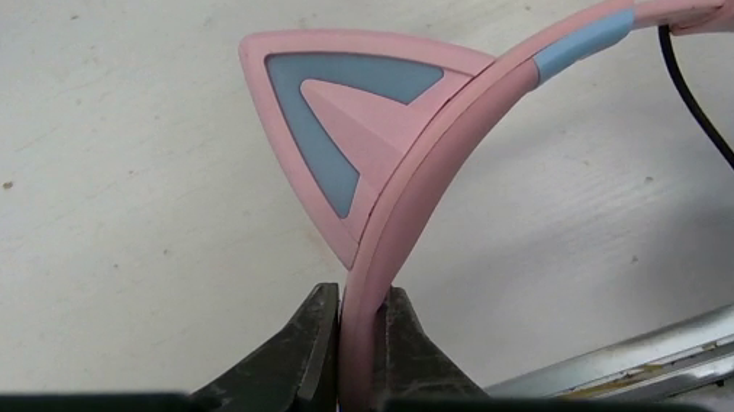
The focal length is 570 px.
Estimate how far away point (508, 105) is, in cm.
12.1
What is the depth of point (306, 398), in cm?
7.5
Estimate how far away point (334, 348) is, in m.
0.105
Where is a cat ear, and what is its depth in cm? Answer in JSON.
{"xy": [344, 99], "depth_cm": 12.0}
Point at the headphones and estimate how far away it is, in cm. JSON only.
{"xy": [373, 116], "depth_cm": 12.0}
